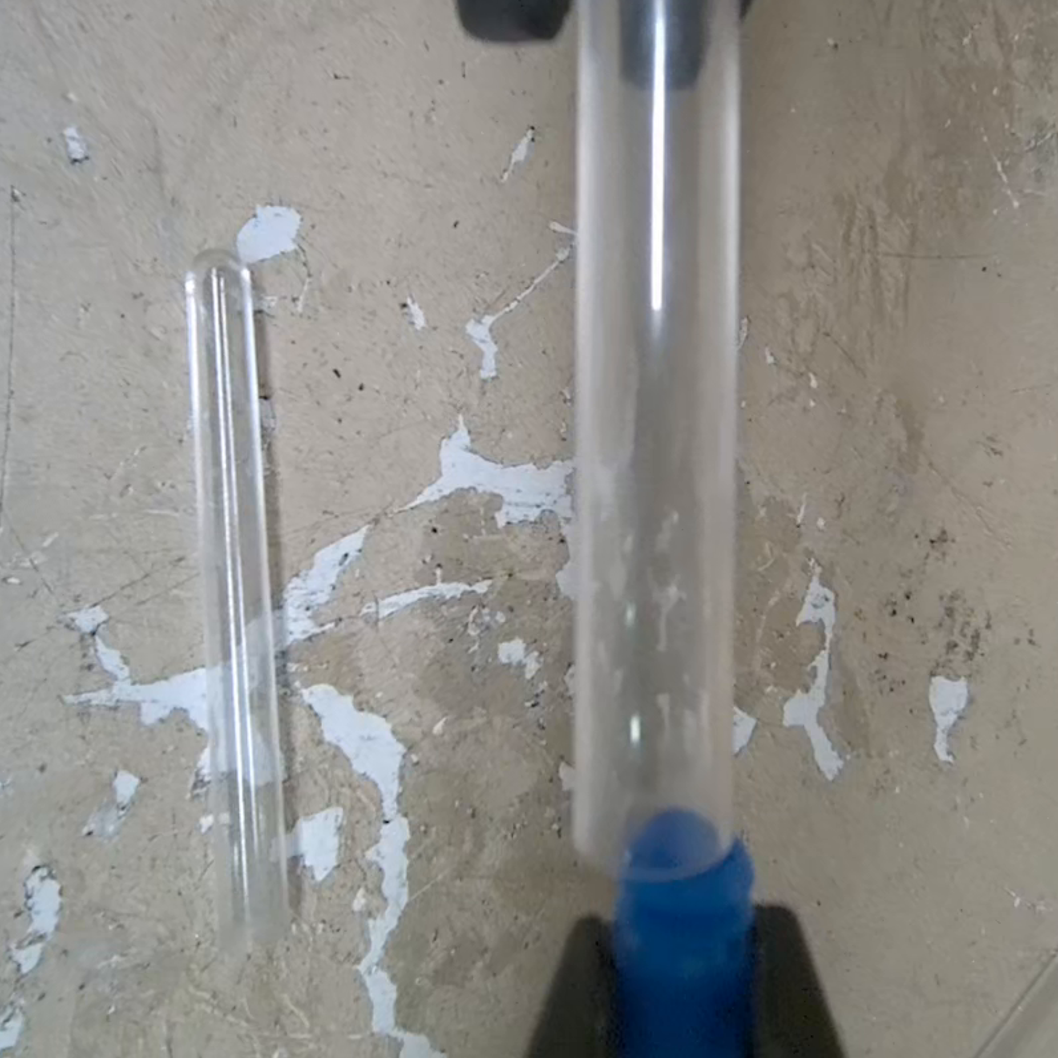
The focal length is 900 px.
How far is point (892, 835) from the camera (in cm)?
32.1
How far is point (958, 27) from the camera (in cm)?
35.3
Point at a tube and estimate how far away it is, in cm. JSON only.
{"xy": [213, 287], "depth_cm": 21.3}
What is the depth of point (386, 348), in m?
0.235
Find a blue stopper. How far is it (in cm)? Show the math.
Position in the image: (683, 897)
Edge pixels: (614, 956), (751, 958)
Apparent size = sqrt((751 - 614)^2 + (958 - 956)^2) = 137 px
Real size: about 1.3 cm
Distance from the camera = focal length * real size / apparent size = 900 * 1.3 / 137 = 8.5 cm
